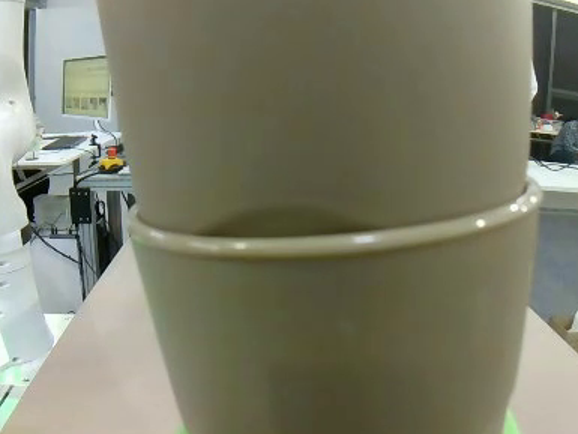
Operator: How far does pixel (87, 388) sit from pixel (554, 382), in millimeters? Just the number.
Robot: 479
Operator: depth of pixel (340, 311)
[millimeters] Just the number.
Robot: 66
Operator: Tell me the distance from the viewpoint to pixel (87, 388). [millimeters] Just the number.
Robot: 484
